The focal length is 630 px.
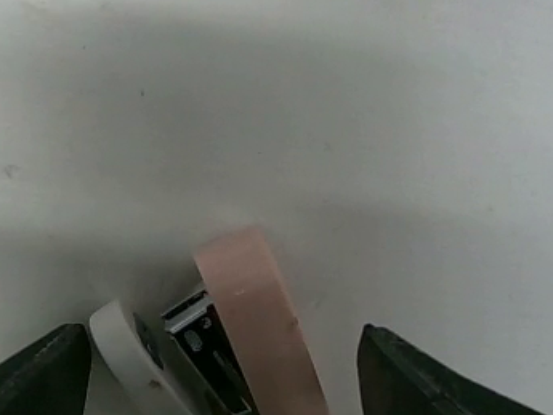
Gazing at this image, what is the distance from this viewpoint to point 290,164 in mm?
147

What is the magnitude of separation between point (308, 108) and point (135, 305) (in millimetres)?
60

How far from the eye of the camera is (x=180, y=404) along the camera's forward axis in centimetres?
12.5

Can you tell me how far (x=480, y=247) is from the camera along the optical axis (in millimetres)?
168

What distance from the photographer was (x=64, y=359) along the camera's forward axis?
0.123 m

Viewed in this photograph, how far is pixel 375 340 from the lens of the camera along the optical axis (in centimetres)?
13.2

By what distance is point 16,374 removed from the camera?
0.338 ft

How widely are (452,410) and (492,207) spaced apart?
0.085 meters

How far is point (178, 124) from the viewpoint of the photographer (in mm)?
137

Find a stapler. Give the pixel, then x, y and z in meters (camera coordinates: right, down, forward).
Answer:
(234,407), at (-0.009, 0.044, 0.136)

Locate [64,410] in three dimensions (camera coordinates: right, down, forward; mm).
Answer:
(-42, 41, 121)

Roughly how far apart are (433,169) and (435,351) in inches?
2.02

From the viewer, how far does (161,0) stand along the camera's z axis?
0.424ft

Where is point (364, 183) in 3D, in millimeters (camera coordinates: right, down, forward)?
(21, -6, 153)

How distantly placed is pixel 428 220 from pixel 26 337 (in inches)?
3.99

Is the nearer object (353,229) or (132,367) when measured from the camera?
(132,367)

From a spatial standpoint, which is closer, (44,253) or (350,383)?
(44,253)
